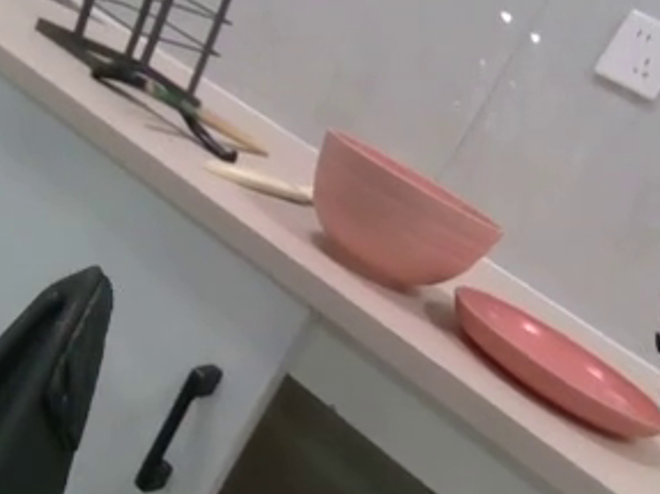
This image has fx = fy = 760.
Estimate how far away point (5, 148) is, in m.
0.614
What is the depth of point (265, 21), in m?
1.208
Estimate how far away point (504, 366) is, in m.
0.468
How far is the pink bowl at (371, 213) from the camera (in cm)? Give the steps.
Physical span ≈ 12.0 cm
Opposite edges: (315, 180), (466, 268)
Span in the image = √((466 - 315)² + (268 - 180)²) = 175 px
Distance from the camera = focal length · physical span / span in the image = 760 · 12.0 / 175 = 52.1 cm
